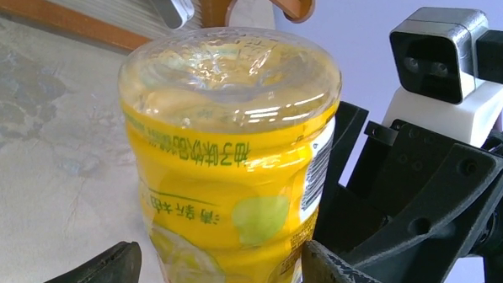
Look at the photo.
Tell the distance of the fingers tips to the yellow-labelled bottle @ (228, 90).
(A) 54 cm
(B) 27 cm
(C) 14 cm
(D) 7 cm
(D)
